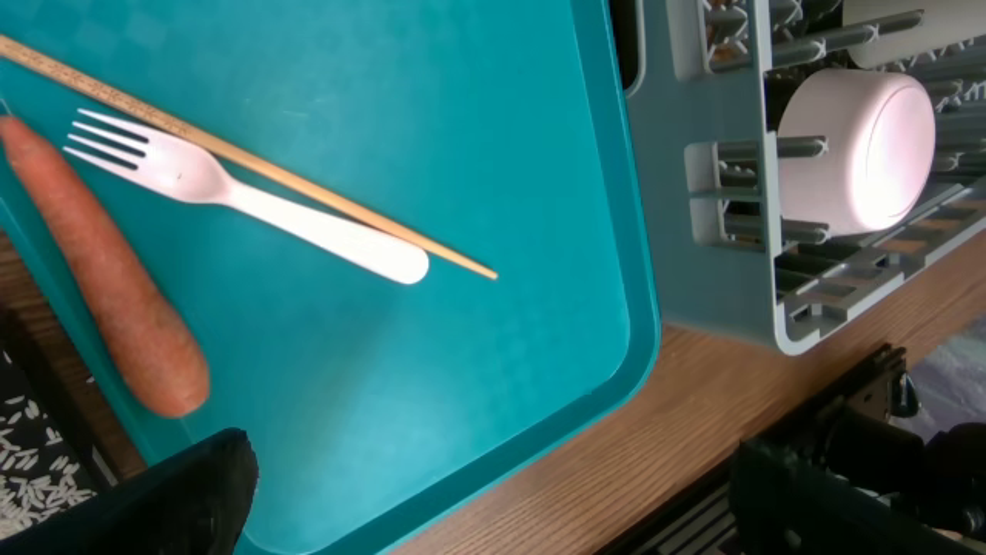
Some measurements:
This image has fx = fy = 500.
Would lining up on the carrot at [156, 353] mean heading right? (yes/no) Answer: No
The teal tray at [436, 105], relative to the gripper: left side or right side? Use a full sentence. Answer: The teal tray at [436, 105] lies to the gripper's left.
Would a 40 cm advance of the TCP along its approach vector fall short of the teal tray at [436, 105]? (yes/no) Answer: No
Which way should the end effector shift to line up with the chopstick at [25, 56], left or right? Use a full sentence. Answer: To bring the tool in line with the chopstick at [25, 56], nudge it left.
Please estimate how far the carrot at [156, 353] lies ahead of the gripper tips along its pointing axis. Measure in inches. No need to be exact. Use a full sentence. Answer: Counting only the direction the gripper points, the carrot at [156, 353] is ahead of the jaw tips by 4 in.
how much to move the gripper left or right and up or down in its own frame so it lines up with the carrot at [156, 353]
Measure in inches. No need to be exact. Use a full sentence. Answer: The sideways and vertical offset from the gripper's axis to the carrot at [156, 353] is 5 in to the left and 2 in down.
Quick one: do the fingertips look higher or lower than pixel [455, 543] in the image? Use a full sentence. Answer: The fingertips are higher in the image.
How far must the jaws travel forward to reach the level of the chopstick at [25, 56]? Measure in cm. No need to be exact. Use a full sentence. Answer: The forward offset of the chopstick at [25, 56] from the gripper's fingertips along the gripper's axis is 13 cm.
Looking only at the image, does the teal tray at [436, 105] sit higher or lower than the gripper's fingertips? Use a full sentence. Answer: In the image, the teal tray at [436, 105] appears higher than the gripper's fingertips.
